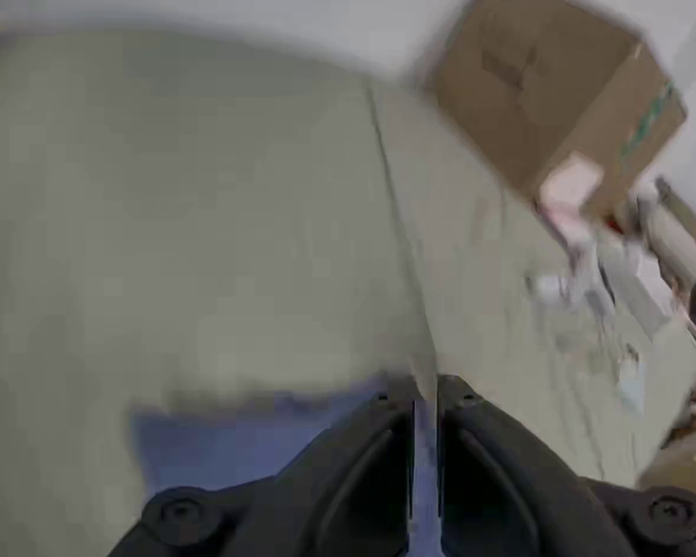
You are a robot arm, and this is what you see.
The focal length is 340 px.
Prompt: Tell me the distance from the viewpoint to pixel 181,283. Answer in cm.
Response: Its depth is about 30.7 cm.

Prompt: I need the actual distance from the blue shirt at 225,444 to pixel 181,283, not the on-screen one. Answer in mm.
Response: Looks like 152 mm.

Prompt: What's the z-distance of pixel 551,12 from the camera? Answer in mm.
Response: Maybe 558 mm.

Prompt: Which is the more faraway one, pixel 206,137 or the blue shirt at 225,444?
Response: That would be pixel 206,137.

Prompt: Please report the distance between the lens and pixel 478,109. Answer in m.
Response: 0.834 m, roughly.

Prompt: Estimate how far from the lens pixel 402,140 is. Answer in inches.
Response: I'd say 26.8 in.

